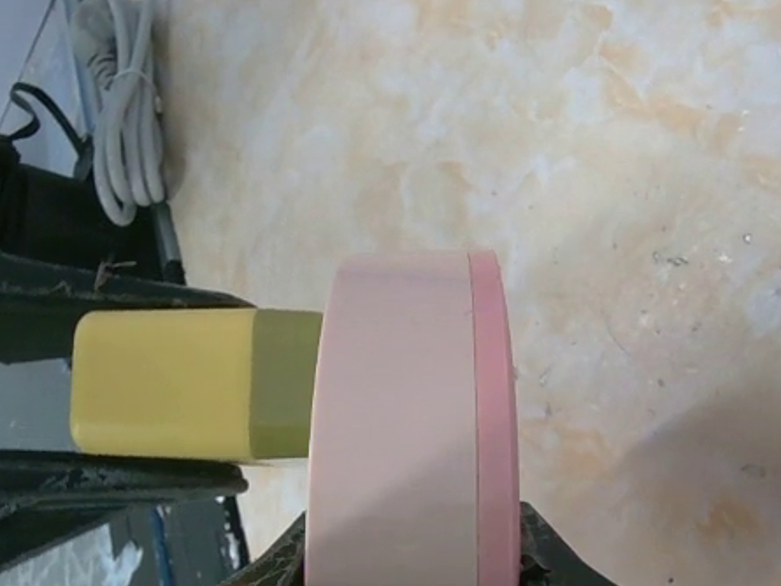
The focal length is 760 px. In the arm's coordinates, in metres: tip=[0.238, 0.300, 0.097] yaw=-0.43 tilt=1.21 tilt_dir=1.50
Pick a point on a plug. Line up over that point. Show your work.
Plug: at (107, 30)
Where the gripper would land: (640, 525)
Error right in the image ≈ -0.323 m
Error up in the image ≈ 0.305 m
Image right, in the arm's axes = (cos(yaw), sin(yaw)) = (cos(-0.43), sin(-0.43)) = (0.909, -0.417)
Image up, in the arm's axes = (-sin(yaw), cos(yaw)) = (0.417, 0.909)
Move = error right * image right + error up * image up = -0.323 * (0.909, -0.417) + 0.305 * (0.417, 0.909) = (-0.166, 0.412) m
New position = tip + move = (0.238, 0.300) + (-0.166, 0.412) = (0.072, 0.712) m
Distance to move = sqrt((-0.166)^2 + 0.412^2) = 0.444 m
Lined up before the move (within 0.02 m)? 0.444 >= 0.02, so no
